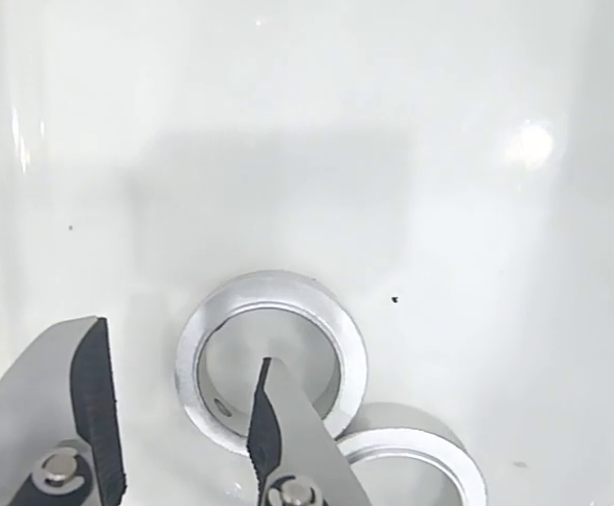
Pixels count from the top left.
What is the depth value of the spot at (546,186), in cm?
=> 14.0 centimeters
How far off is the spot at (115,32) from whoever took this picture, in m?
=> 0.132 meters
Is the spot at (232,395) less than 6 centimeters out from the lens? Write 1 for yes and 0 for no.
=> 0
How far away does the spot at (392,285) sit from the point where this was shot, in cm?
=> 14.1 centimeters
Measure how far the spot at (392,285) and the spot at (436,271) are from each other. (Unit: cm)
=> 1.1 centimeters
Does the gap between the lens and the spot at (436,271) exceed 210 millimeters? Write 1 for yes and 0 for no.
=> 0
